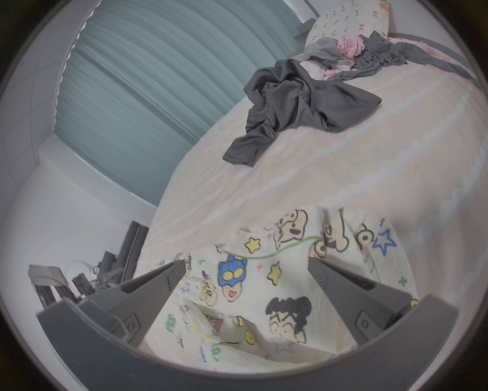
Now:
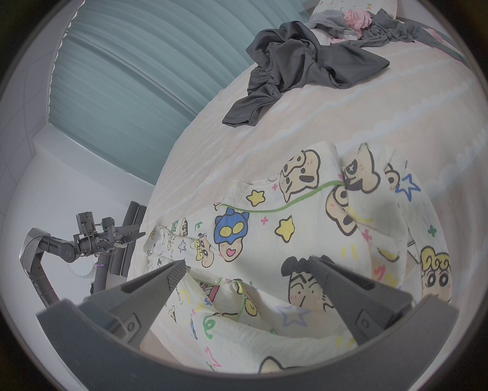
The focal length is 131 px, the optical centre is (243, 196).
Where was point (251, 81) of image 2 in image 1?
[248, 119]
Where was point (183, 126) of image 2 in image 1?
[185, 149]
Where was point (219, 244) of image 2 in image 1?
[222, 287]
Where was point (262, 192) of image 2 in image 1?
[258, 240]
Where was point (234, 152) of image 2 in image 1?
[234, 194]
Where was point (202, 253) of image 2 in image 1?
[206, 294]
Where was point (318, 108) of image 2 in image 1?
[310, 155]
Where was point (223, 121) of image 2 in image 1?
[223, 158]
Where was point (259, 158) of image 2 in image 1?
[256, 205]
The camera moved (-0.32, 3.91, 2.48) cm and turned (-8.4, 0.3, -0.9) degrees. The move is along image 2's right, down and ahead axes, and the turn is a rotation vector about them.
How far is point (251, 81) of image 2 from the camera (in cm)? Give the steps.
In image 1: (248, 119)
Lens distortion: too large to triangulate
Depth by eye: about 27.2 cm
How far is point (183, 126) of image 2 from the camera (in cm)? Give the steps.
In image 1: (185, 149)
Lens distortion: too large to triangulate
Depth by eye: about 140.4 cm
